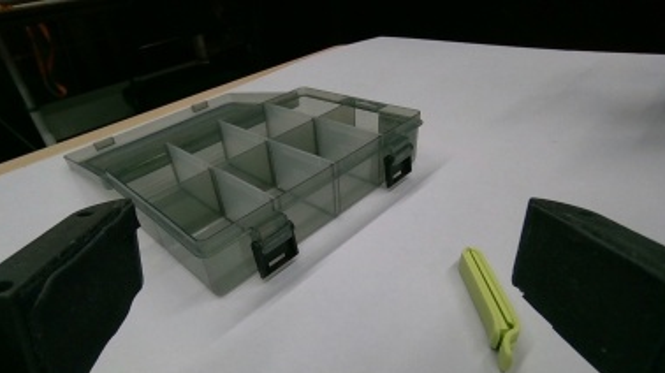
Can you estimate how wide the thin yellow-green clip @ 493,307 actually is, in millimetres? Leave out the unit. 13
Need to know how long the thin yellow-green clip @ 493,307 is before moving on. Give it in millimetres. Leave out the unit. 55
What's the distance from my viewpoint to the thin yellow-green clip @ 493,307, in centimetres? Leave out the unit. 16.9
